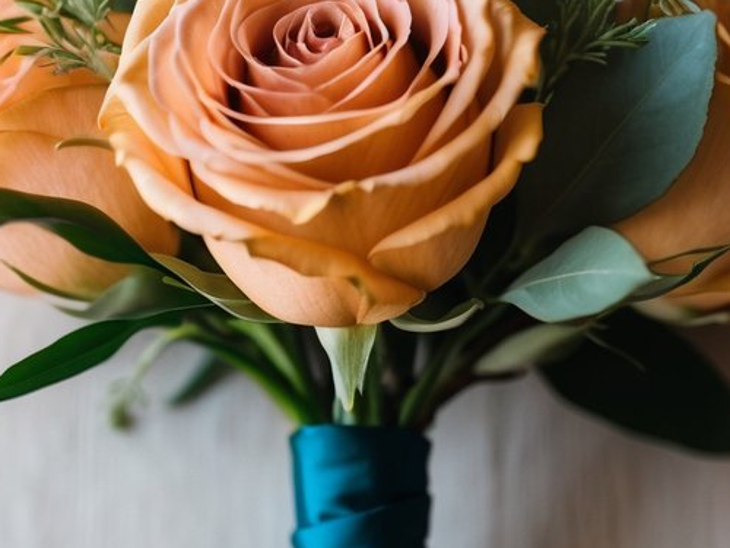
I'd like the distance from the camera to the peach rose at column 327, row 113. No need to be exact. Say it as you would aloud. three hundred fifty-six millimetres
